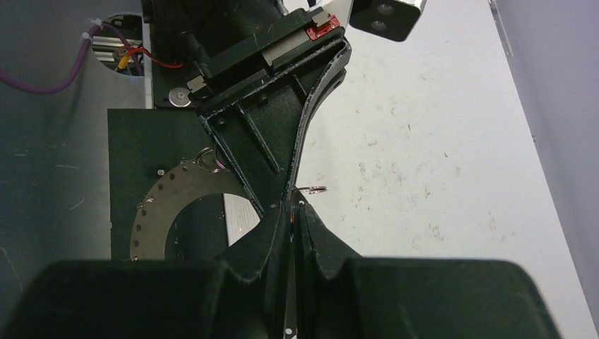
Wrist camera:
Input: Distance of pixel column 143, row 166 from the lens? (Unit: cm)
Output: 37.8 cm
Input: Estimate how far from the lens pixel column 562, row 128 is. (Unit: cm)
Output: 67.3 cm
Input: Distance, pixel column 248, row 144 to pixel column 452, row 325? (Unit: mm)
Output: 167 mm
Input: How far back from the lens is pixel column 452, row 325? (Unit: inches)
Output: 1.2 in
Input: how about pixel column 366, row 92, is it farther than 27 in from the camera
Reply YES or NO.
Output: NO
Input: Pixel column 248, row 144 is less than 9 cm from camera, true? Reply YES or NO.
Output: NO
